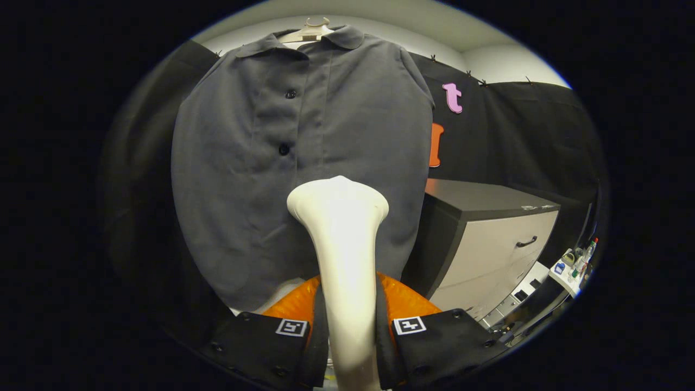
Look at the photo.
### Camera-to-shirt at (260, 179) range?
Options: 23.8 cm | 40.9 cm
23.8 cm

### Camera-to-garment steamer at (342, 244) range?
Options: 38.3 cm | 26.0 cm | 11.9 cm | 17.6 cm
11.9 cm

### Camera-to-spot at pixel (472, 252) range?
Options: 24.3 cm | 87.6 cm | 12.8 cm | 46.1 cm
24.3 cm

